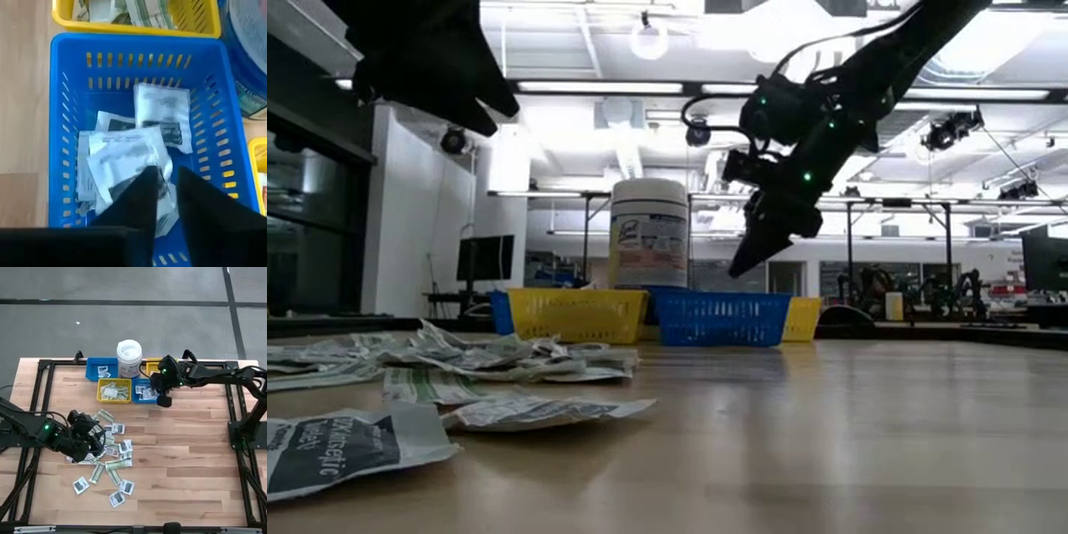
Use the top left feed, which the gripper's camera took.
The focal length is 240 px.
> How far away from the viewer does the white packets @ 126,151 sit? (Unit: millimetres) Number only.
156
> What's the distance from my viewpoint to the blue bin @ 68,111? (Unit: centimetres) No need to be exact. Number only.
15
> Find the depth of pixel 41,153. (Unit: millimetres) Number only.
180
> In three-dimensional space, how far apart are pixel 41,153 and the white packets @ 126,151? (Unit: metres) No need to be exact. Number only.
0.07
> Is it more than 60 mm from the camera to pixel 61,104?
Yes.
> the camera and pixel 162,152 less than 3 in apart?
No.
